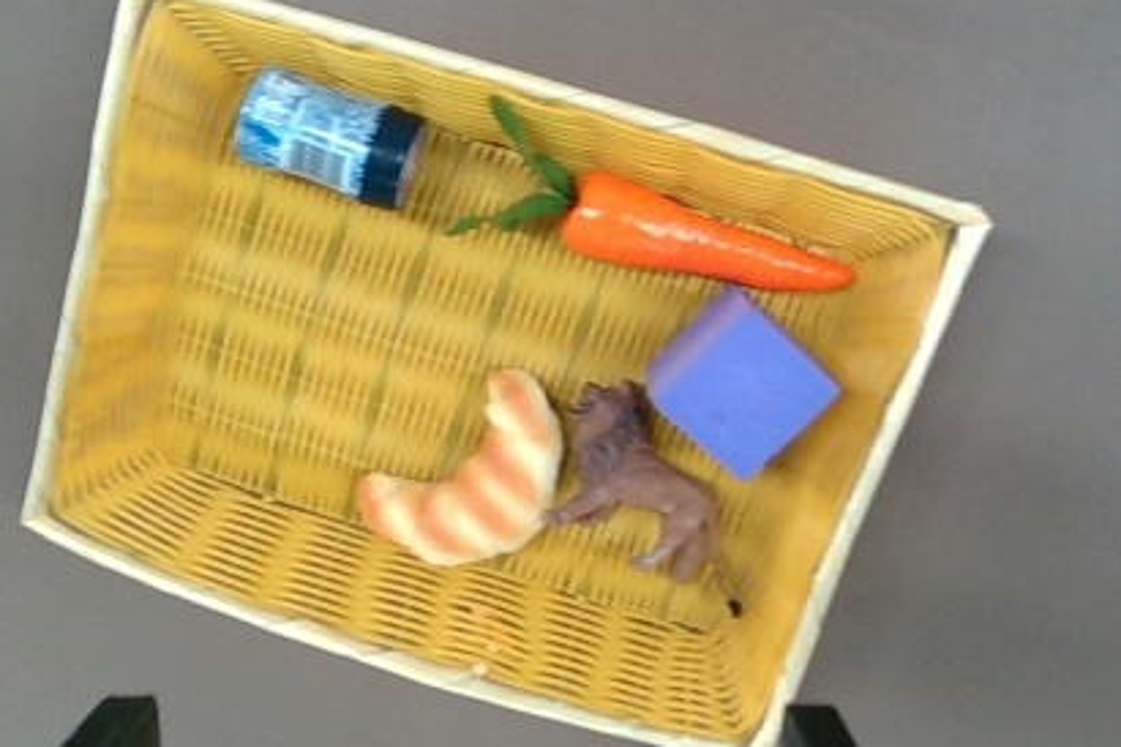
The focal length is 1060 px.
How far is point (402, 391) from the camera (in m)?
0.552
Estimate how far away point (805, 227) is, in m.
0.501
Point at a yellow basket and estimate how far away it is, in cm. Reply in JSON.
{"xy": [276, 339], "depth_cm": 55.2}
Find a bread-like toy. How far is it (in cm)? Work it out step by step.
Location: (470, 516)
Edge pixels: (402, 544), (554, 421)
Size in pixels = sqrt((554 - 402)^2 + (544 - 421)^2) = 196 px
True size ≈ 10.2 cm
Depth = focal length * true size / size in pixels = 1060 * 10.2 / 196 = 55.2 cm
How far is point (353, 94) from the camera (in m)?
0.504
